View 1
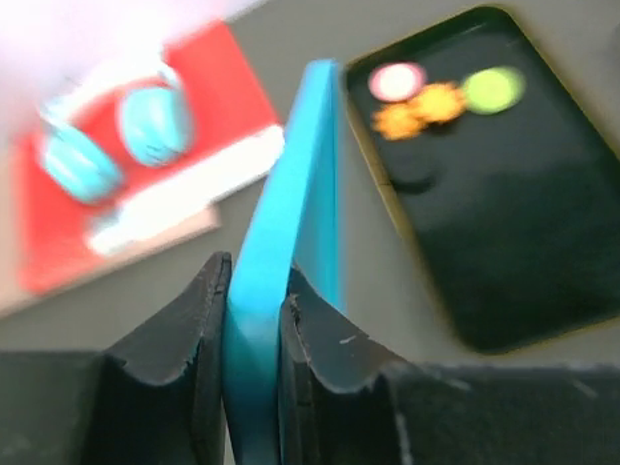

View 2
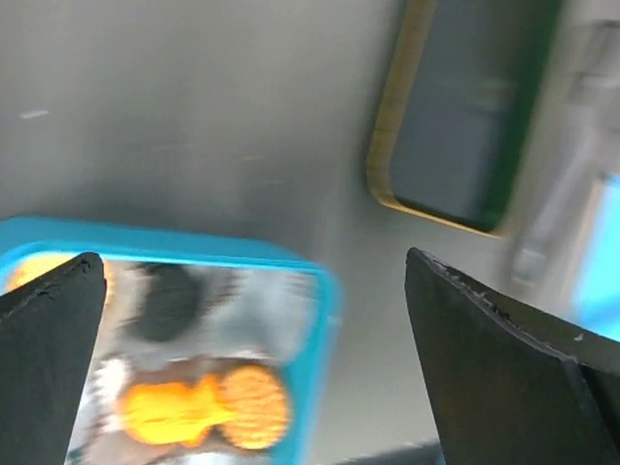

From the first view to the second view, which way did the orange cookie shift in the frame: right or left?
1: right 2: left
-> 2
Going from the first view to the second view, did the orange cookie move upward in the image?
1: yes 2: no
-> 2
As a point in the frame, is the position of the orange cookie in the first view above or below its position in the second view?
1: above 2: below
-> 1
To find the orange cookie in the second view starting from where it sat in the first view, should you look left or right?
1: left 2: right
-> 1
